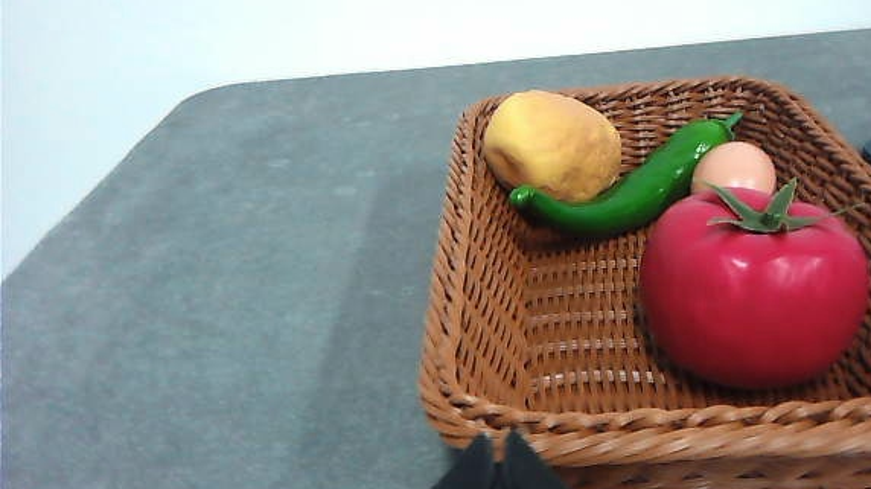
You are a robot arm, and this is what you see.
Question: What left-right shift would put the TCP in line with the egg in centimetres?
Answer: right by 12.3

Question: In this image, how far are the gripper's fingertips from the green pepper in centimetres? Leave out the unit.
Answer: 27.8

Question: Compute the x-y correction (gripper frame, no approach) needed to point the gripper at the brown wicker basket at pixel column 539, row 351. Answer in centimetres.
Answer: right by 1.7, down by 6.5

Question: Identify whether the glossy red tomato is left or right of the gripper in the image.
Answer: right

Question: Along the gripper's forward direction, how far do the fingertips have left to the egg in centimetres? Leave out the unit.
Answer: 25.9

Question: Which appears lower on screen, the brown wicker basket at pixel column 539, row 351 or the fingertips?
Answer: the fingertips

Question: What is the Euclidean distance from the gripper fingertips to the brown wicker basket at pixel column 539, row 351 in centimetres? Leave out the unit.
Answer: 18.9

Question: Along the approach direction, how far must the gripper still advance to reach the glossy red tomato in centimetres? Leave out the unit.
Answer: 11.6

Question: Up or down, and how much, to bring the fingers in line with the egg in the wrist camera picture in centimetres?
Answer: up by 0.4

